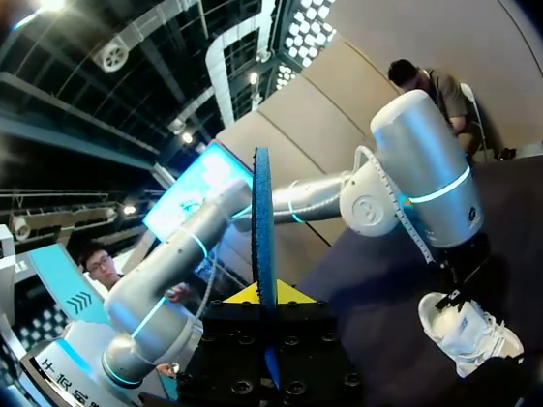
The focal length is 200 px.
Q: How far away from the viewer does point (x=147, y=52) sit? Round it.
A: It's roughly 109 inches from the lens.
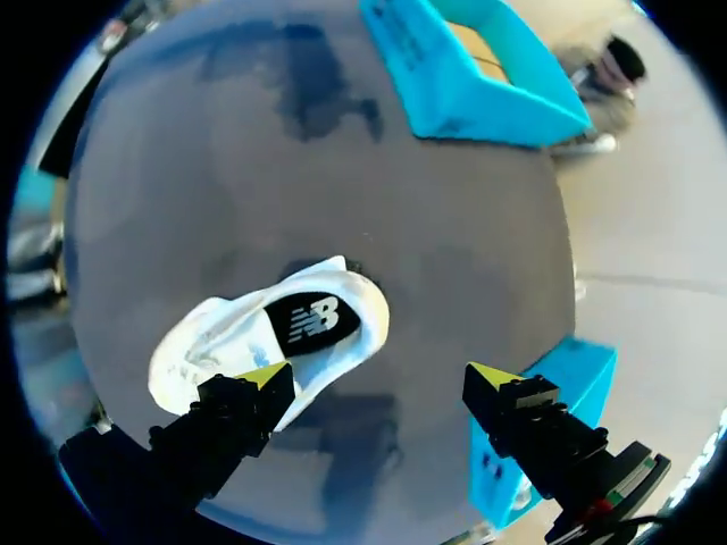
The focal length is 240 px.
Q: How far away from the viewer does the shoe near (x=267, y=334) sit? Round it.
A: It's roughly 6 inches from the lens.
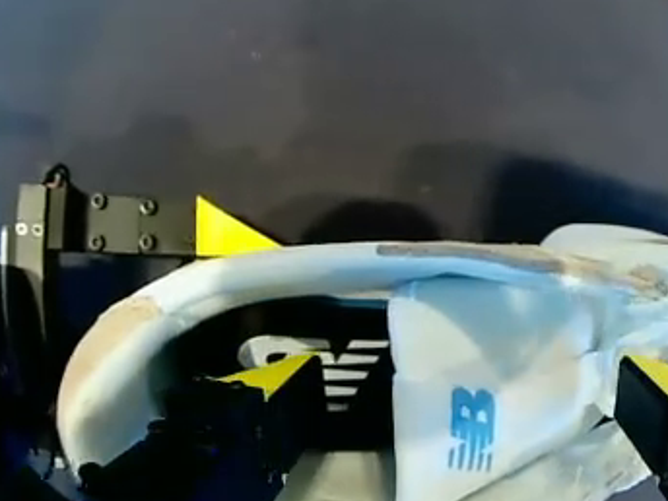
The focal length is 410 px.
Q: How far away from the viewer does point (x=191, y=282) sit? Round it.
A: It's roughly 4 inches from the lens.
